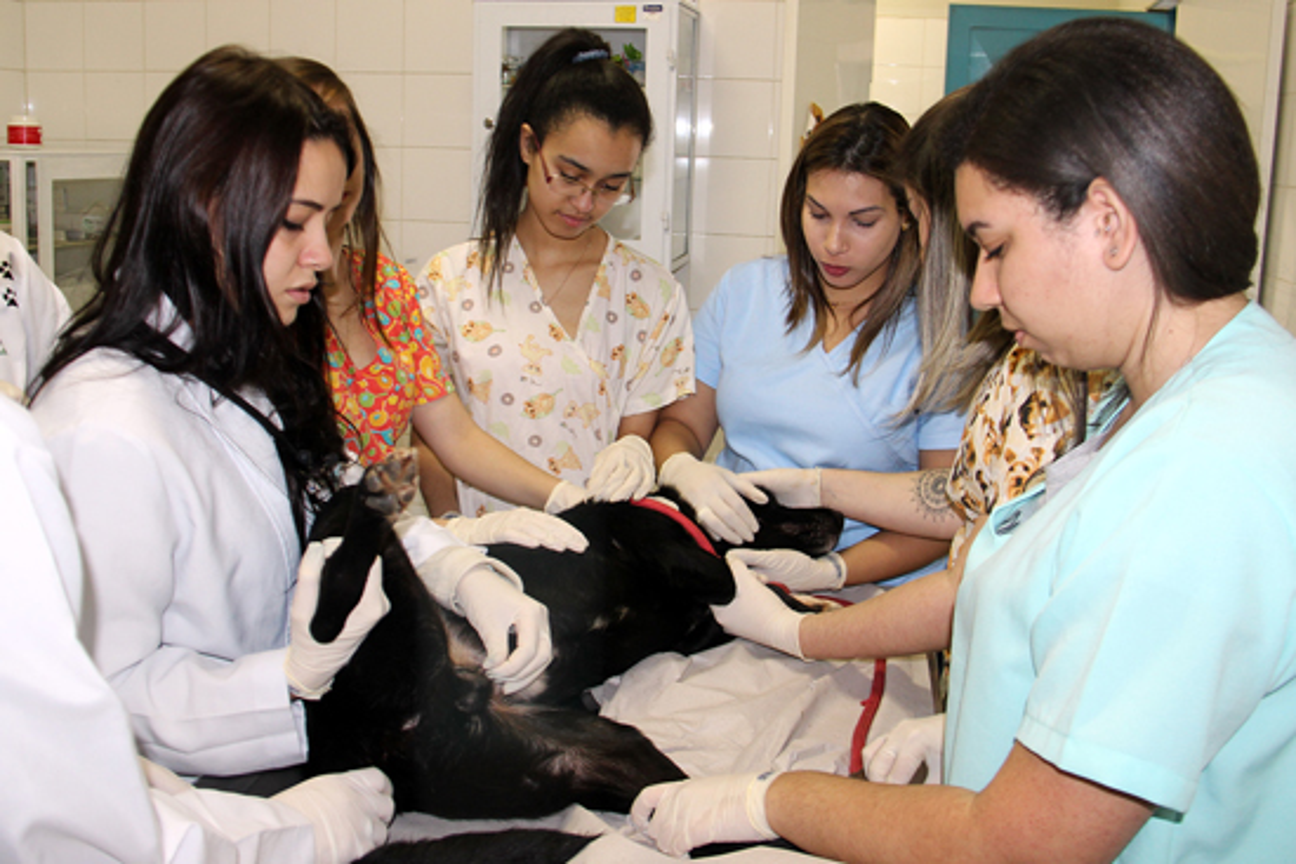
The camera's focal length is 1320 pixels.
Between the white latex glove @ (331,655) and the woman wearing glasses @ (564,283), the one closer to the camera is the white latex glove.
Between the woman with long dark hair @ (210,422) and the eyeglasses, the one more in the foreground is the woman with long dark hair.
